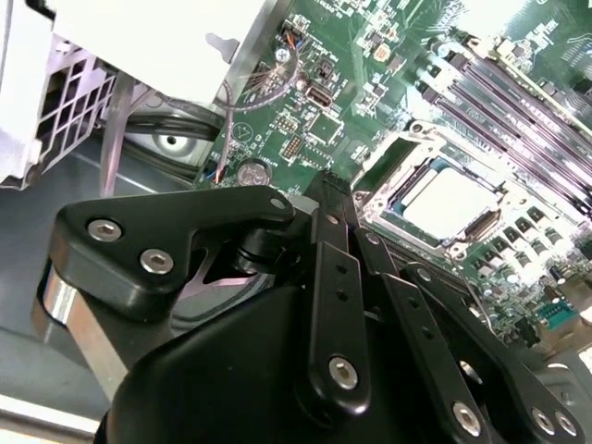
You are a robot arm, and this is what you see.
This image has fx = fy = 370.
Input: So how far away from us is point 531,151 in this picture in mm?
Output: 220 mm
Input: What's the straight distance from point 212,278 over to point 189,211 in mm?
Output: 24 mm
Input: Please determine whether point 214,42 is closer to the camera than point 371,42.
Output: yes
Input: Which has the larger distance to the camera, point 189,211 or point 566,251?
Output: point 566,251
Input: From where this photo was taken, how far away is point 519,157 in mm?
Output: 223 mm
Input: how far away is point 212,278 from the camera in this shot
Measure in mm.
Output: 108 mm
Input: I'd like to know the distance between point 214,42 and point 371,42. Measure in mm.
Output: 105 mm
